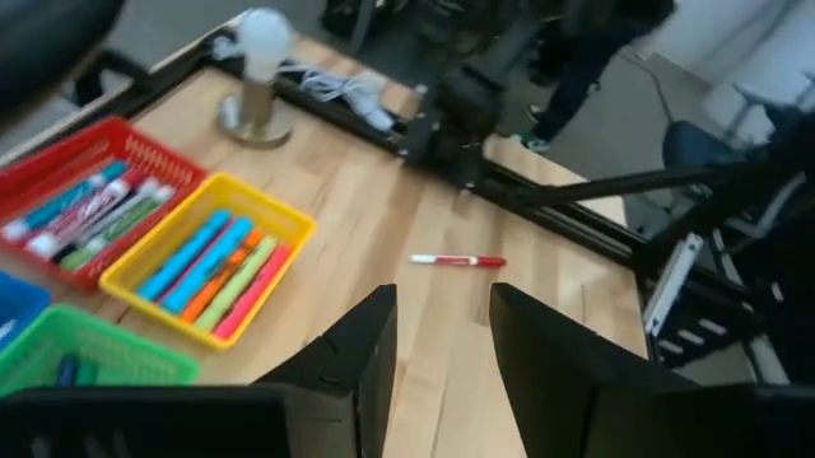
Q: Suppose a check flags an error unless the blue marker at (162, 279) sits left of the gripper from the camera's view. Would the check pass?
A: yes
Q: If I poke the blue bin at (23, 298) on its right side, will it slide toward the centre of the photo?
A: no
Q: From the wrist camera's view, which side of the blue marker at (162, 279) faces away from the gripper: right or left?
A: left
